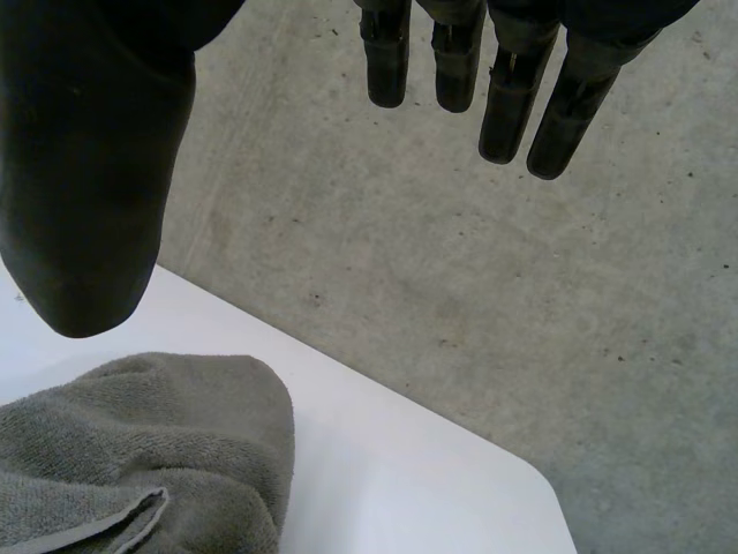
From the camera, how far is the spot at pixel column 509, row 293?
649 mm
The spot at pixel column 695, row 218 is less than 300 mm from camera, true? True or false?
false
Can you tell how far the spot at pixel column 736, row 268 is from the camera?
596 mm
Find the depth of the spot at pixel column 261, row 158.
663 mm
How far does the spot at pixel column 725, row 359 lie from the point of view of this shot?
623 mm
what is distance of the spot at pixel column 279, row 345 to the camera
674 mm
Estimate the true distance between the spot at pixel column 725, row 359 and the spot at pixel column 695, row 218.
204 mm
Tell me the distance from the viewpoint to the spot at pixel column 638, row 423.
661 mm
